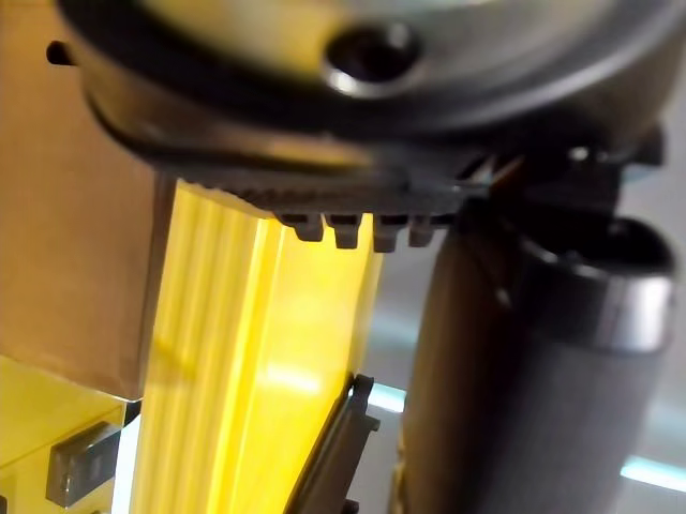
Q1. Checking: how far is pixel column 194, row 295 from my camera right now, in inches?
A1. 5.6 in

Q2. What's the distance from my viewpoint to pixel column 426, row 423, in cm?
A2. 6.2 cm

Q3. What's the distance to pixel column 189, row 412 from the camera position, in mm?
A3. 148 mm

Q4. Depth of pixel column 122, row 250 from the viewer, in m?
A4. 0.401 m

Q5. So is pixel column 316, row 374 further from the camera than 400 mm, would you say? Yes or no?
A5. no

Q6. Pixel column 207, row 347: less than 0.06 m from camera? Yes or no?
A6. no

